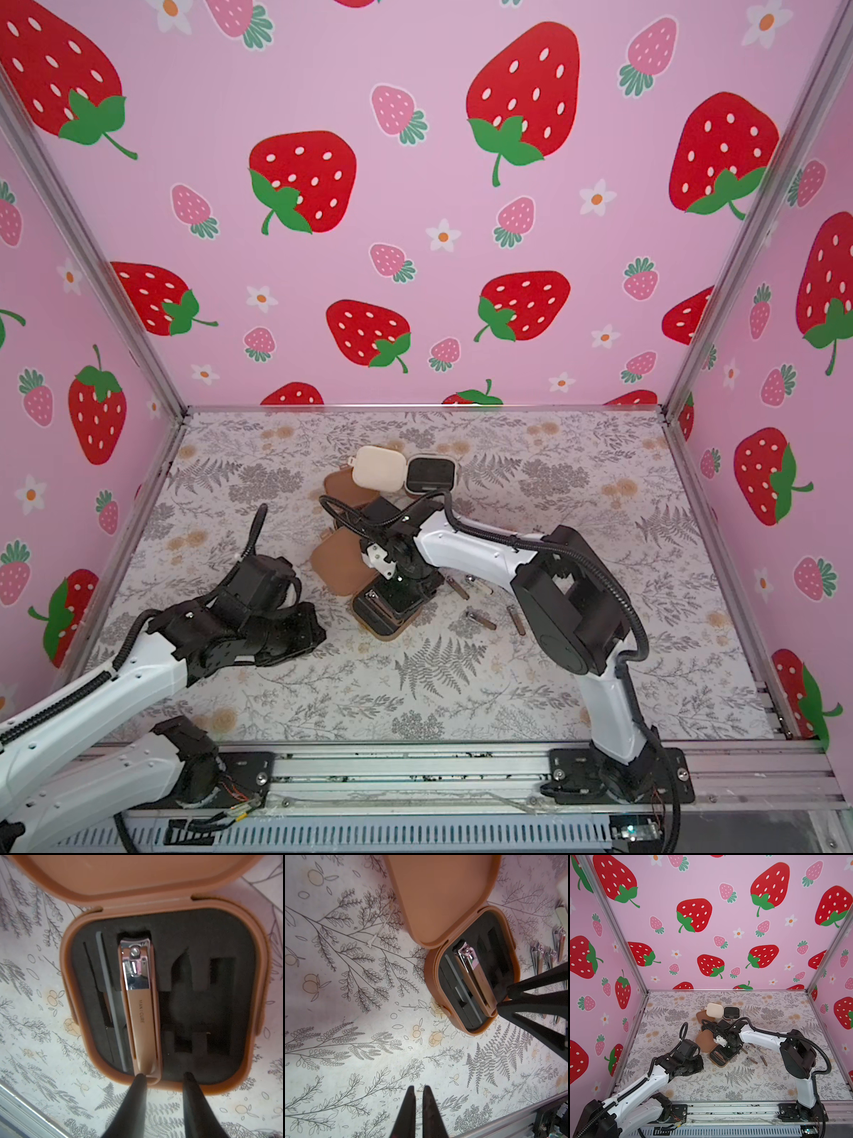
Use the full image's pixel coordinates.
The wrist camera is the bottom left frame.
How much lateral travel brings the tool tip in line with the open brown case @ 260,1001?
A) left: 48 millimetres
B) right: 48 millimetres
B)
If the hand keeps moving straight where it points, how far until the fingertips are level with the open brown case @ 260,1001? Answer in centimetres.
0.7 centimetres
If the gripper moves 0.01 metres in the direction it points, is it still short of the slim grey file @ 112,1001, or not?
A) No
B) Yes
B)
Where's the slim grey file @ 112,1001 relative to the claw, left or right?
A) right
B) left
B)
